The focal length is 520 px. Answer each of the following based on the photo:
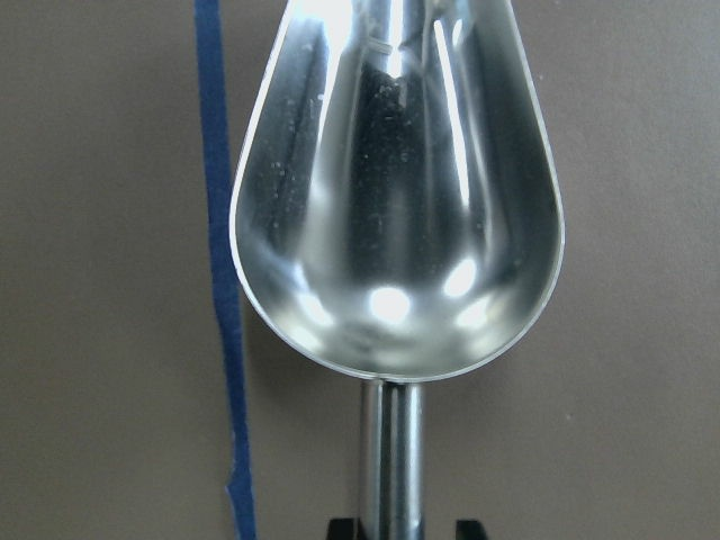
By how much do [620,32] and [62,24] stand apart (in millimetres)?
216

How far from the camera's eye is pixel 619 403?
0.640ft

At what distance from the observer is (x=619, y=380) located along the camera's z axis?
0.642 ft

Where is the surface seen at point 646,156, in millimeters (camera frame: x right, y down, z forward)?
(110, -43, 201)

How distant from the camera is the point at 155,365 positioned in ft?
0.63

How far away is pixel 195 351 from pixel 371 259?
75 millimetres

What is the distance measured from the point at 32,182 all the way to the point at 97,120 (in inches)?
1.32

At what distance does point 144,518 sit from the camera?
0.19 m

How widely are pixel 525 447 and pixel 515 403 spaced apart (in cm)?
1.6

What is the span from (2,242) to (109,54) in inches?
3.20

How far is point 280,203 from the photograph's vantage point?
174 millimetres

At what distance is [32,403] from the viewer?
19.0 cm

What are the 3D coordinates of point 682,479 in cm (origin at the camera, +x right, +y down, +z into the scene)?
(12.0, 7.9, 19.4)

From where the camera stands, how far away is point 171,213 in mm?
195

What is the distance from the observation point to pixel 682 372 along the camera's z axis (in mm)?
197

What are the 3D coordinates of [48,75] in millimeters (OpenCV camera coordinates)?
(-119, -73, 197)

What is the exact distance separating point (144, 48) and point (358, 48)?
0.271ft

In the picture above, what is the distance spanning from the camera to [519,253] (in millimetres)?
179
